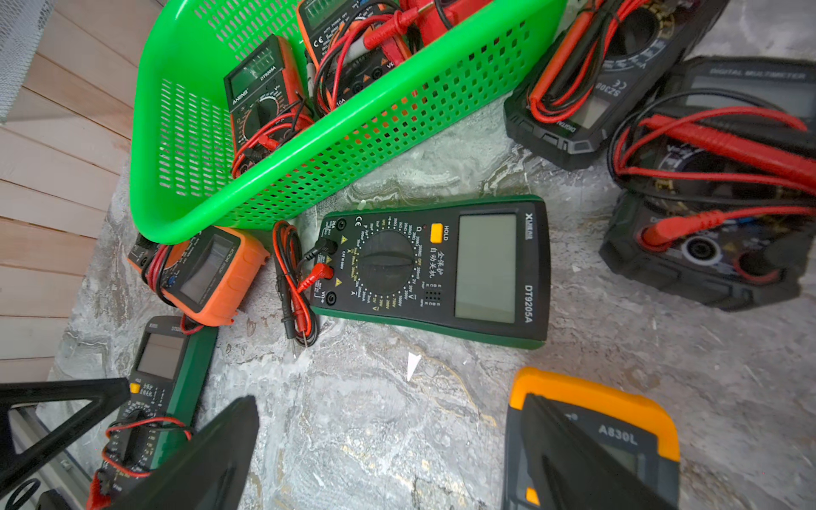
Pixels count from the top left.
Prompt: Turn this picture upside down. Is the orange multimeter at x=621, y=422 then on the right or left of the green-edged multimeter at x=446, y=270?
A: left B: right
Response: A

Prompt: Taking x as the pixel column, increasing rightward, which object would argmin over x return: the orange multimeter at x=621, y=422 or the green-edged multimeter at x=446, y=270?
A: the green-edged multimeter B: the orange multimeter
Response: A

